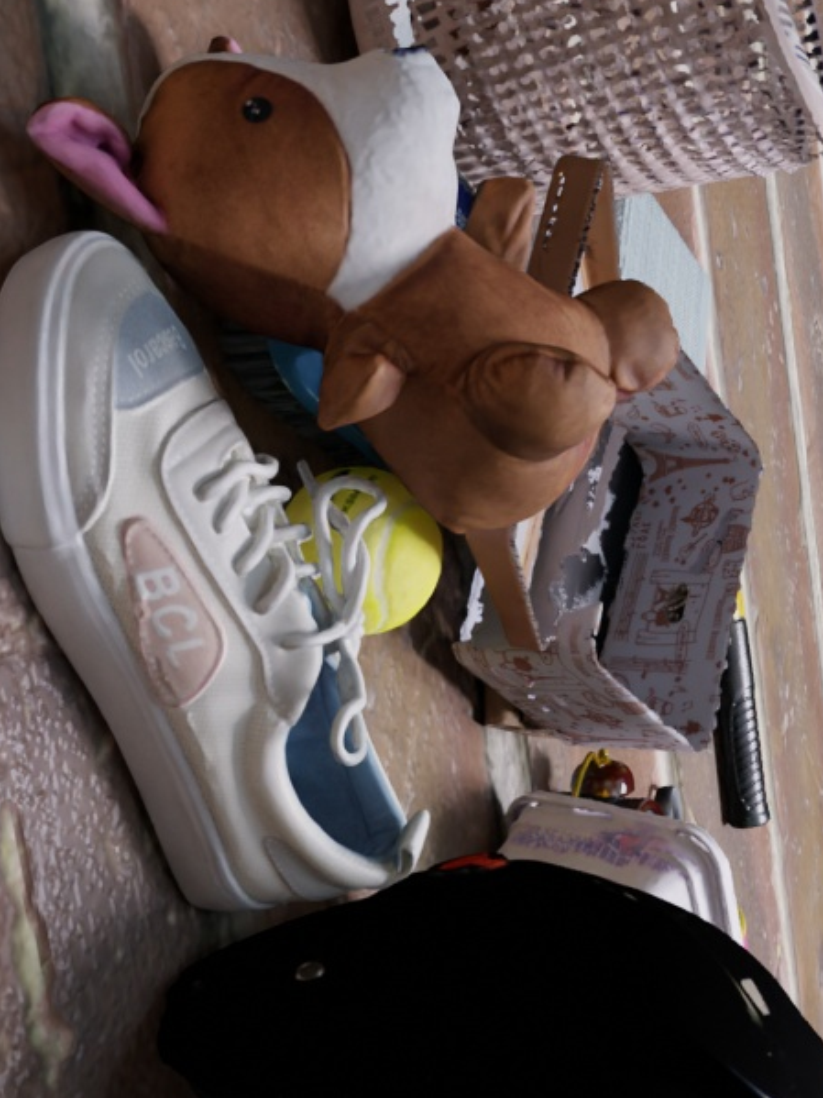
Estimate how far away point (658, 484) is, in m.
0.708
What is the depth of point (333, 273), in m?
0.493
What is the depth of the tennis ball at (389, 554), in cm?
65.2
